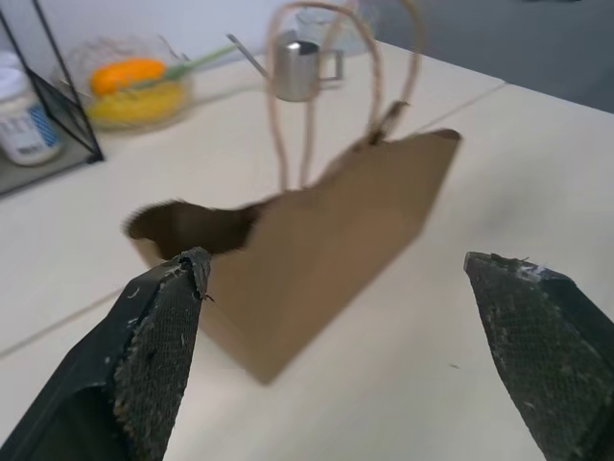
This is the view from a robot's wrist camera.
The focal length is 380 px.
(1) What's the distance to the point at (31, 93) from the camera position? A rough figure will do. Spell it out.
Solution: Forty-three centimetres
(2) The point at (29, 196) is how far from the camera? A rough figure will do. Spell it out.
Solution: Forty-two centimetres
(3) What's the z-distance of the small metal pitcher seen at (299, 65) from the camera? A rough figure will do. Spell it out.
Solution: Fifty-six centimetres
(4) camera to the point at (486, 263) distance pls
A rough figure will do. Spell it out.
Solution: Nine centimetres
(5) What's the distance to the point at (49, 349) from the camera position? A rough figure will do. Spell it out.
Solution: Twenty-eight centimetres
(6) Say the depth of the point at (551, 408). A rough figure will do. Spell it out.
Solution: Seven centimetres
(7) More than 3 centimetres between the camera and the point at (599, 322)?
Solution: Yes
